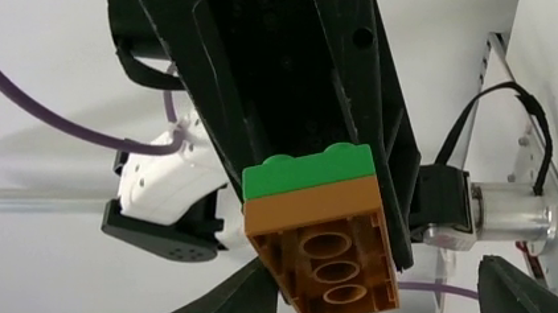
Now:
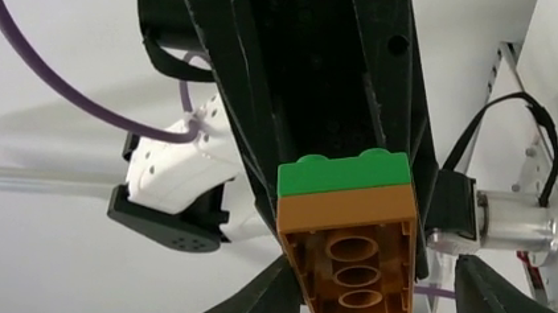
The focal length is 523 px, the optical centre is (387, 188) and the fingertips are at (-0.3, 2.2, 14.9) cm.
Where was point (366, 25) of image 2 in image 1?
[329, 21]
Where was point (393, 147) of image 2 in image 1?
[362, 140]
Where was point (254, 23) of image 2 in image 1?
[217, 30]
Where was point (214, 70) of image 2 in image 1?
[183, 80]
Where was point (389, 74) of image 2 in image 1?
[356, 68]
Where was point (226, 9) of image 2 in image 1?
[188, 19]
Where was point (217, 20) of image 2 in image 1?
[180, 31]
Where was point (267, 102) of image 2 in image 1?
[238, 107]
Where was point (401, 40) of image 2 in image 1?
[365, 32]
